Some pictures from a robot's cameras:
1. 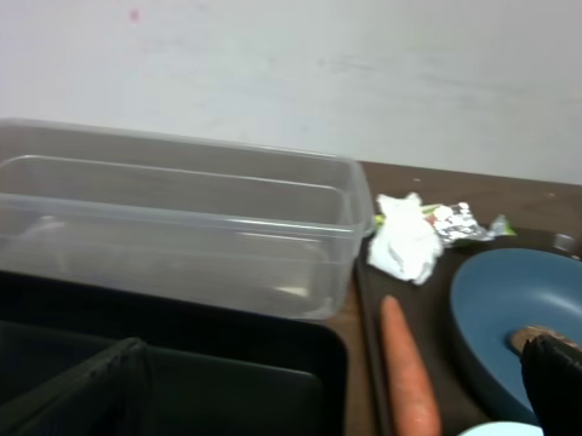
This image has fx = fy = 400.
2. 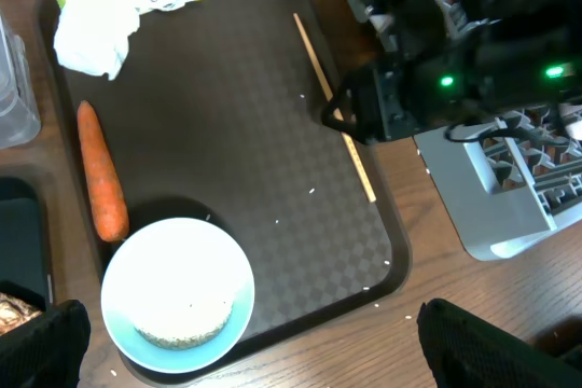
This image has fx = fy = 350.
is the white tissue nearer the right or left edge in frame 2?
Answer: left
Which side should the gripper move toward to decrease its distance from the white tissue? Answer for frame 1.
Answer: right
